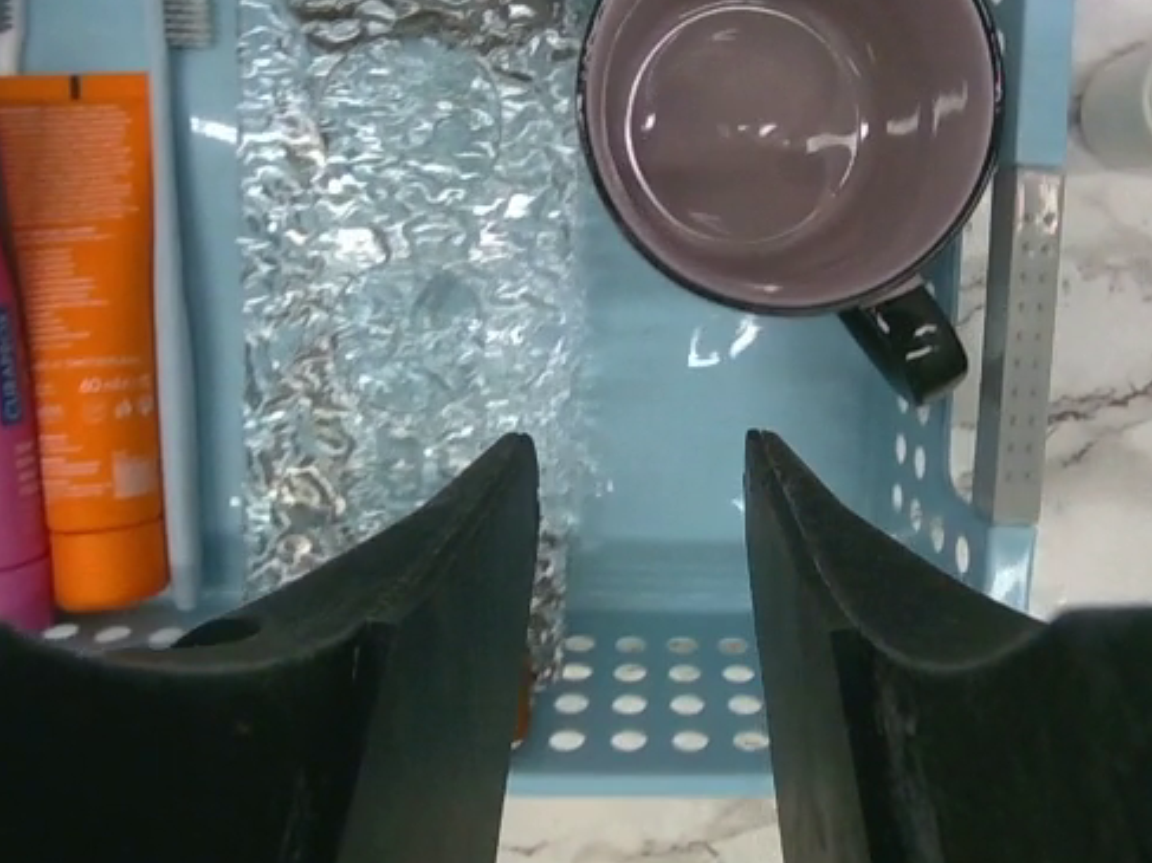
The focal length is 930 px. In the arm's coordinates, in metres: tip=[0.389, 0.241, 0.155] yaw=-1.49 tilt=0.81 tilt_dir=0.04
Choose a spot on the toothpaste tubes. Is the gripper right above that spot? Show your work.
Toothpaste tubes: at (81, 341)
Going straight down, the gripper lands at: (645, 371)
Gap right in the image ≈ -0.153 m
Gap up in the image ≈ 0.013 m
Image right, in the arm's axes = (cos(yaw), sin(yaw)) = (cos(-1.49), sin(-1.49)) = (0.081, -0.997)
Image up, in the arm's axes = (-sin(yaw), cos(yaw)) = (0.997, 0.081)
Move = gap right · image right + gap up · image up = -0.153 · (0.081, -0.997) + 0.013 · (0.997, 0.081) = (0.001, 0.154) m
Goal = tip + move = (0.389, 0.241) + (0.001, 0.154) = (0.390, 0.395) m
Length of the move = √(0.001² + 0.154²) = 0.154 m
Lined up (within 0.02 m)? 0.154 ≥ 0.02, so no
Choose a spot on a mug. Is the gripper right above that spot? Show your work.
Mug: at (788, 88)
Going straight down, the gripper lands at: (645, 371)
Gap right in the image ≈ 0.043 m
Gap up in the image ≈ 0.082 m
Image right, in the arm's axes = (cos(yaw), sin(yaw)) = (cos(-1.49), sin(-1.49)) = (0.081, -0.997)
Image up, in the arm's axes = (-sin(yaw), cos(yaw)) = (0.997, 0.081)
Move = gap right · image right + gap up · image up = 0.043 · (0.081, -0.997) + 0.082 · (0.997, 0.081) = (0.085, -0.036) m
Goal = tip + move = (0.389, 0.241) + (0.085, -0.036) = (0.474, 0.205) m
Length of the move = √(0.085² + (-0.036)²) = 0.092 m
Lined up (within 0.02 m)? 0.092 ≥ 0.02, so no
